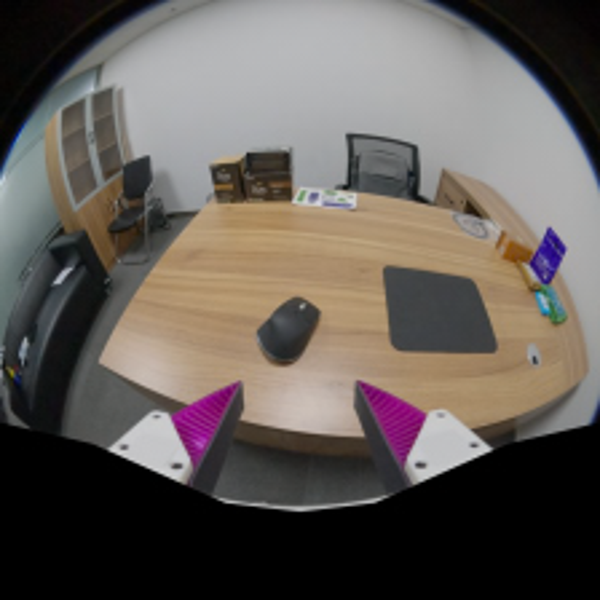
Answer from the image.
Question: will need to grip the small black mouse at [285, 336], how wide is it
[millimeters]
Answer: 60

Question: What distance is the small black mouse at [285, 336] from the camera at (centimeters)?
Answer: 33.6

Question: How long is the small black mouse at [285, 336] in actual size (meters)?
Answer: 0.107

